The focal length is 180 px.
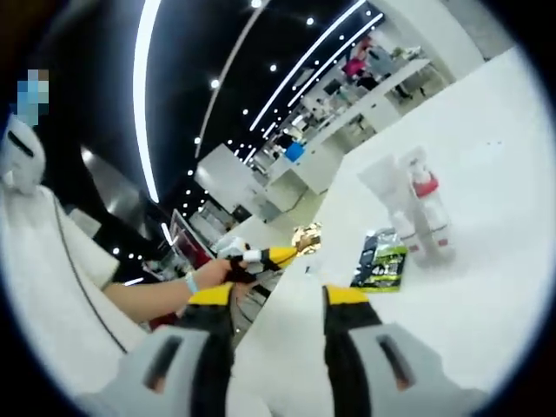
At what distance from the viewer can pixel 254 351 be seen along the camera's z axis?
361 mm

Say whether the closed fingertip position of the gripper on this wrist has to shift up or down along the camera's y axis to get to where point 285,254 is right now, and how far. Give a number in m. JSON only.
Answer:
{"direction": "down", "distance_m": 0.028}

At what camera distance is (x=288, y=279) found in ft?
1.76

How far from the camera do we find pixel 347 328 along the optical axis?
0.06 meters

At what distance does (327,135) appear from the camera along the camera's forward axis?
2.55m

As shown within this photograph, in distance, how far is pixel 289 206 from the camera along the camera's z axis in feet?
12.40

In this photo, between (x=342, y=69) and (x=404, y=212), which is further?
(x=342, y=69)

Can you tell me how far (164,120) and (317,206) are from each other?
2898 mm

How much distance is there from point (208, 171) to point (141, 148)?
2483 millimetres

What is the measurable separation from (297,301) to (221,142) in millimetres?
5183

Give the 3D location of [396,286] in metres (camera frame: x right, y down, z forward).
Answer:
(0.194, 0.131, 0.234)

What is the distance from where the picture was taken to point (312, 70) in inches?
172.87

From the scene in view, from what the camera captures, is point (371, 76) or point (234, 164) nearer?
point (371, 76)

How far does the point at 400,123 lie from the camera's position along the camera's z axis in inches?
26.81

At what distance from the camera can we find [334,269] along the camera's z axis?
40.8 centimetres

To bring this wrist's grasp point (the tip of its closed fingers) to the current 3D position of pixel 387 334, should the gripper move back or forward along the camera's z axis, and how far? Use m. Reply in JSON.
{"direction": "back", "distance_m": 0.075}

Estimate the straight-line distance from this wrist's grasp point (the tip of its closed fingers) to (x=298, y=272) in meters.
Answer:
0.43

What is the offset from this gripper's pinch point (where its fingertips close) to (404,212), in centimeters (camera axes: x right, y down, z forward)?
(15.2, -4.8, 6.9)

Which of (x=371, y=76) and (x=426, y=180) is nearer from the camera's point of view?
(x=426, y=180)

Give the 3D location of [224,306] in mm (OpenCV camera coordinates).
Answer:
(-28, 51, 81)

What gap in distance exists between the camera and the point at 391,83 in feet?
5.50

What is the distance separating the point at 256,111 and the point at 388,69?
12.548 feet

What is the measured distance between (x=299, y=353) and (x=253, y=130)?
5449mm

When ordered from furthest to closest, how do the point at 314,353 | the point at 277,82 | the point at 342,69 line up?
the point at 277,82 → the point at 342,69 → the point at 314,353

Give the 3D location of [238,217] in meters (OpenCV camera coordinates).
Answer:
(-1.083, 0.284, 4.743)

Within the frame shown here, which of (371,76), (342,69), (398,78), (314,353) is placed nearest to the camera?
(314,353)

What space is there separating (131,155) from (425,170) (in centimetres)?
329.3
